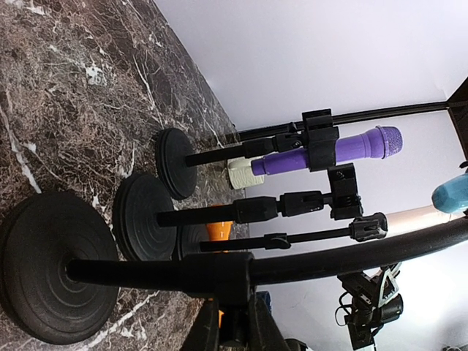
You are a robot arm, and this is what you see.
The purple microphone, left or right of the fingertips, and how much in cm?
Right 21.2 cm.
Need depth of the purple microphone from the camera. [cm]
~30.2 cm.
From the gripper's perspective, how far above or below its aim is the purple microphone in cm?
Up 0.8 cm.
